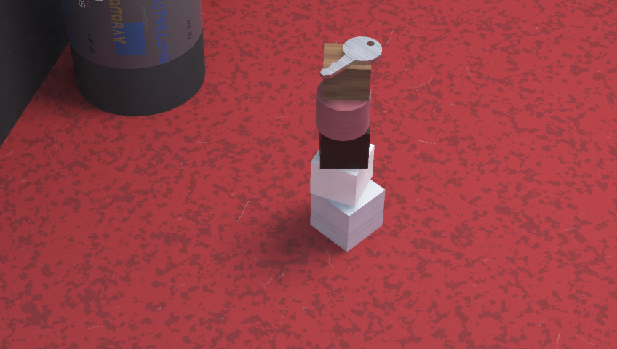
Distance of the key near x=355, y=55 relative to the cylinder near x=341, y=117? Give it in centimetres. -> 3.4 cm
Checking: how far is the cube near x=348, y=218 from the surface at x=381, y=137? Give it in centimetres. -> 10.6 cm
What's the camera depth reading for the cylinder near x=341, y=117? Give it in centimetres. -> 58.7 cm
